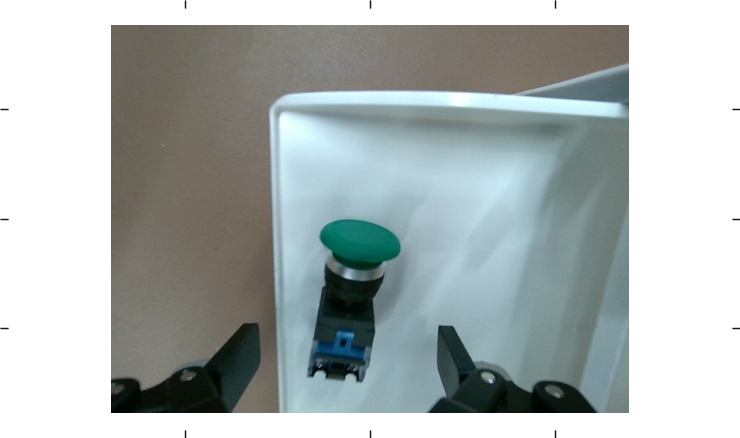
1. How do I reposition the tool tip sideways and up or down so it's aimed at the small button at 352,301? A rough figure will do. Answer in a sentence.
Aligning the claw with the small button at 352,301 in the end effector's frame takes 2mm to the right and 24mm up.
